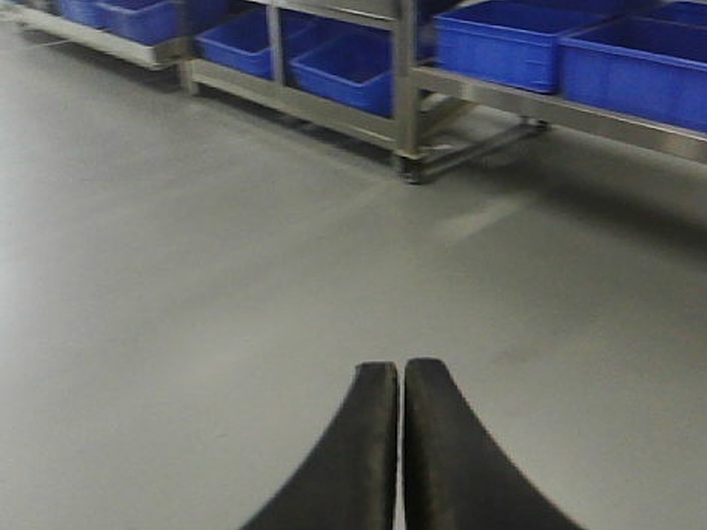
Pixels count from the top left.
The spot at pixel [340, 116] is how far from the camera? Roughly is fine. 2.7 m
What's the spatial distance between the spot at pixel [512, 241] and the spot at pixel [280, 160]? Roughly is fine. 1.1 m
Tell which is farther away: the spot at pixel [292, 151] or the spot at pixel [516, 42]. The spot at pixel [292, 151]
